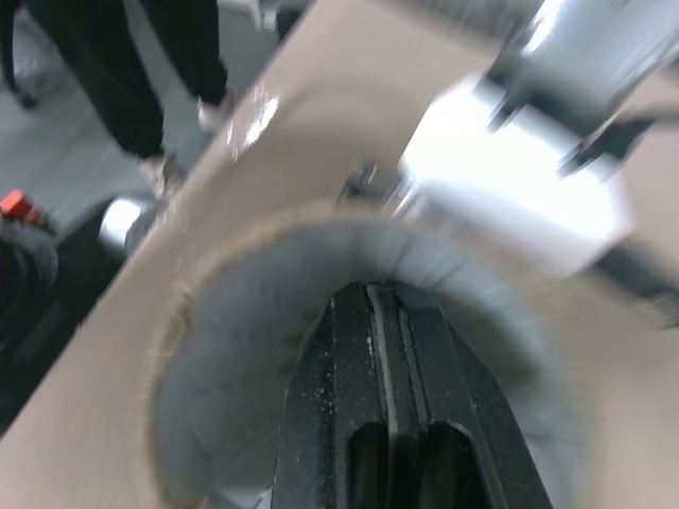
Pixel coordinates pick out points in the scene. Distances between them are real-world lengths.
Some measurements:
For the log: distance between the spot at pixel [106, 211] and the spot at pixel [422, 374]? Round it.
18 in
I want to know how far the spot at pixel [129, 111] is from the camera. Round it.
36 in
Distance from camera: which is greater, the spot at pixel [626, 38] or the spot at pixel [106, 211]?
the spot at pixel [106, 211]
Depth comparison between the spot at pixel [299, 135] and the spot at pixel [208, 464]: which is farther?
the spot at pixel [299, 135]
Looking at this photo, would you say the spot at pixel [422, 374] is nearer to the camera than the spot at pixel [306, 94]? (yes/no)
yes
